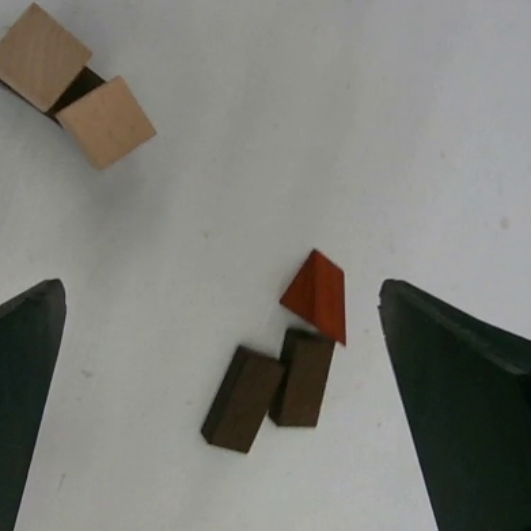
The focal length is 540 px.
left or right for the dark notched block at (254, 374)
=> right
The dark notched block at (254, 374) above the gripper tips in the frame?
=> no
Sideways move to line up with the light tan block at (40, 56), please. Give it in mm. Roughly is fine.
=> 75 to the left
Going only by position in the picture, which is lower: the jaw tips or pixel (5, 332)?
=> pixel (5, 332)
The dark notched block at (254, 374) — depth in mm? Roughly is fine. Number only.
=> 317
